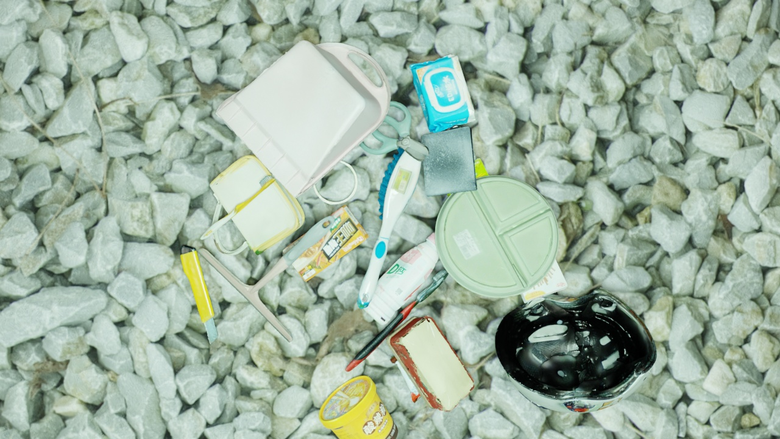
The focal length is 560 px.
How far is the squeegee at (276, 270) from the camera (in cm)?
101.1
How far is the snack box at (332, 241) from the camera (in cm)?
104.3
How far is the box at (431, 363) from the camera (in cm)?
104.8
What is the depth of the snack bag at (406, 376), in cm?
108.7
